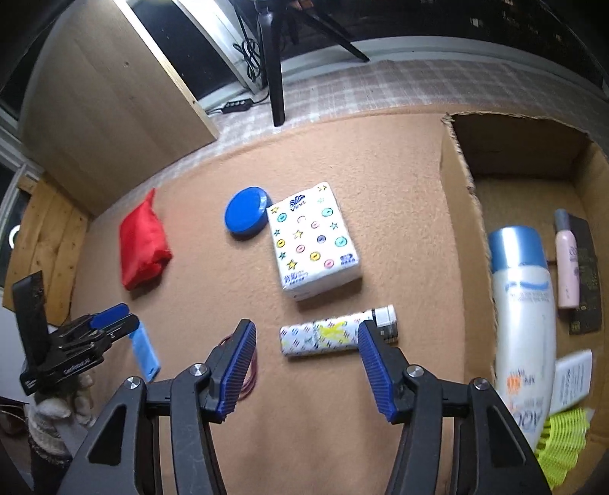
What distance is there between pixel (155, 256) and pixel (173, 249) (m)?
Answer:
0.031 metres.
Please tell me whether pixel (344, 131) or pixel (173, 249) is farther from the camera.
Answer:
Pixel (173, 249).
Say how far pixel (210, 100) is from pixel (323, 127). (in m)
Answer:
0.287 metres.
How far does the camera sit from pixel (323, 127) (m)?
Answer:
0.221 metres.
